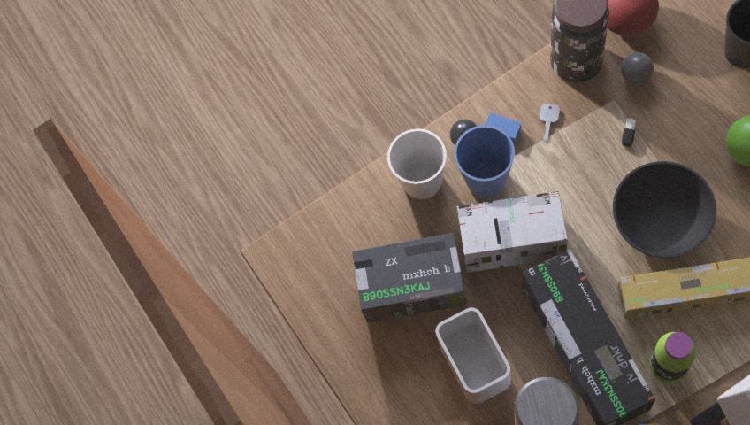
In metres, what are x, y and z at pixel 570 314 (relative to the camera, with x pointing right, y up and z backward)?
(0.233, -0.122, -1.450)

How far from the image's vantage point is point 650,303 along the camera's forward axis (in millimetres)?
1472

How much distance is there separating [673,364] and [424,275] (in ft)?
1.034

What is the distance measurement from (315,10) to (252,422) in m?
1.434

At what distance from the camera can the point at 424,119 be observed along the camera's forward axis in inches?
90.47

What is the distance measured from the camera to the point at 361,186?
1.613m

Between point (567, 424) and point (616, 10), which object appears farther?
point (616, 10)

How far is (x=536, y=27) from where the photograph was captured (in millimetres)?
2336

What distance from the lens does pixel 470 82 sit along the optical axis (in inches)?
91.05

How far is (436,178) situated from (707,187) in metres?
0.337

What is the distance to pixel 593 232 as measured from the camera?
1.551 meters

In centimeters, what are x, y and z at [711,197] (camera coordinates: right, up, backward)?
(41.7, 1.8, -150.1)

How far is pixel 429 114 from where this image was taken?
7.547 ft

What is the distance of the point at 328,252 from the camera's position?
5.205ft

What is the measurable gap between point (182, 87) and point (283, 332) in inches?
21.43

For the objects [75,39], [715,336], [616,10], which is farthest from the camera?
[75,39]

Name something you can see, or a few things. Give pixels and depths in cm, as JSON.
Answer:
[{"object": "ball", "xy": [637, 68], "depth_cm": 158.0}, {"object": "bottle", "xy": [672, 357], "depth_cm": 139.0}]

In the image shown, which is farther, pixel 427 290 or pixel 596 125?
pixel 596 125
